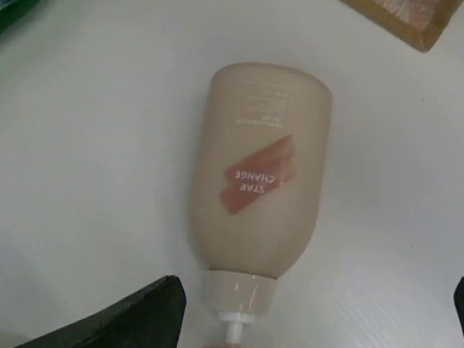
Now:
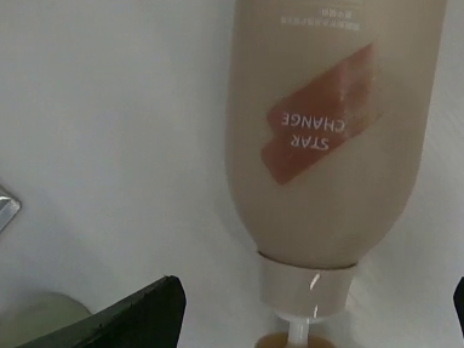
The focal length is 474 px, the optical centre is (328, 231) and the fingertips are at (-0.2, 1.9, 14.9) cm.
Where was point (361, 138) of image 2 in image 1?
[283, 187]
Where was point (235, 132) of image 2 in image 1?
[200, 186]
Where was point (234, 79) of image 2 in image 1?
[201, 156]
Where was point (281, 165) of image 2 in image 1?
[232, 202]
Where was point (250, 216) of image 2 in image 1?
[207, 240]
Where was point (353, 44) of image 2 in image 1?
[280, 134]
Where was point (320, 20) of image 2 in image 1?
[260, 121]
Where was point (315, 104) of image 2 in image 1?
[256, 166]
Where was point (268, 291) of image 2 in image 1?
[215, 297]
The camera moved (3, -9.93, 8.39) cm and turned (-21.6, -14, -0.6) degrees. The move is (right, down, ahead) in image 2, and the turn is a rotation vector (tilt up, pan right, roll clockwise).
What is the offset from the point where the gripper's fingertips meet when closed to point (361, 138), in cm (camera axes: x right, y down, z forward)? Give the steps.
Same point in image 1: (283, 187)
Lens distortion: small
With the camera's turn undone = (283, 187) rotated by (21.6, 14, 0.6) degrees = (404, -11)
Parallax in y = -11 - 138 = -149 px
Pixels from centre = -11 - 231 = -242 px
Depth = (focal length * move down - pixels from centre * move ahead) / parallax = (474 * (-9.93) - (-242) * 8.39) / (-149) = (-4706.82 - (-2030.38)) / (-149) = -2676.44 / (-149) = 18.0 cm
Right of the camera = (x - centre x) * depth / focal length = (361 - 328) * 18.0 / 474 = 1.3 cm
Down from the camera = (y - centre y) * depth / focal length = (138 - 231) * 18.0 / 474 = -3.5 cm
From the fingertips = (right, down, depth) - fingertips = (1.3, -3.5, 18.0) - (-0.2, 1.9, 14.9) = (1.5, -5.4, 3.1) cm
Between the fingers? no
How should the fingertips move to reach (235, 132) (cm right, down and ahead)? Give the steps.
Same point in image 1: (200, 186)
Lens distortion: small
With the camera's turn undone = (200, 186) rotated by (21.6, 14, 0.6) degrees = (314, -7)
Parallax in y = -7 - 132 = -139 px
Pixels from centre = -7 - 231 = -238 px
Depth = (focal length * move down - pixels from centre * move ahead) / parallax = (474 * (-9.93) - (-238) * 8.39) / (-139) = (-4706.82 - (-1996.82)) / (-139) = -2710 / (-139) = 19.5 cm
Right of the camera = (x - centre x) * depth / focal length = (235 - 328) * 19.5 / 474 = -3.8 cm
Down from the camera = (y - centre y) * depth / focal length = (132 - 231) * 19.5 / 474 = -4.1 cm
From the fingertips = (right, down, depth) - fingertips = (-3.8, -4.1, 19.5) - (-0.2, 1.9, 14.9) = (-3.6, -6.0, 4.6) cm
Between the fingers? no
